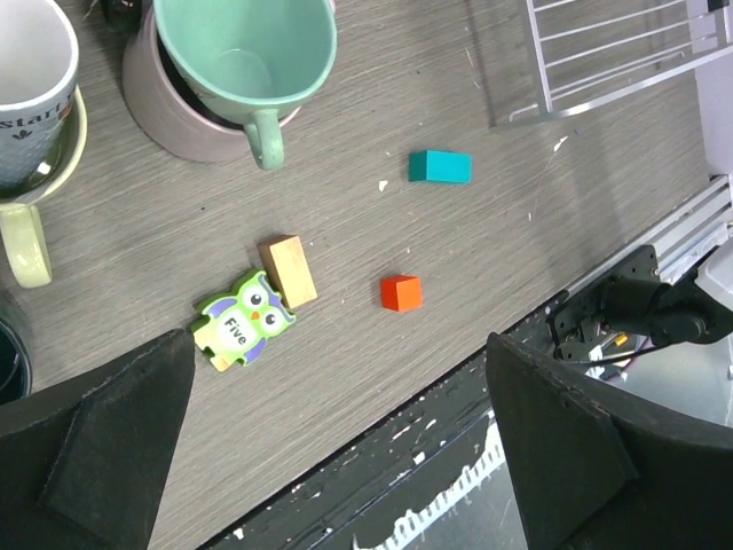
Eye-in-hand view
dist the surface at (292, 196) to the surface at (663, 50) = 52.8 centimeters
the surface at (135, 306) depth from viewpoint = 33.1 centimeters
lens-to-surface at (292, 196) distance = 38.4 centimeters
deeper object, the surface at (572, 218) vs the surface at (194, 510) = the surface at (572, 218)
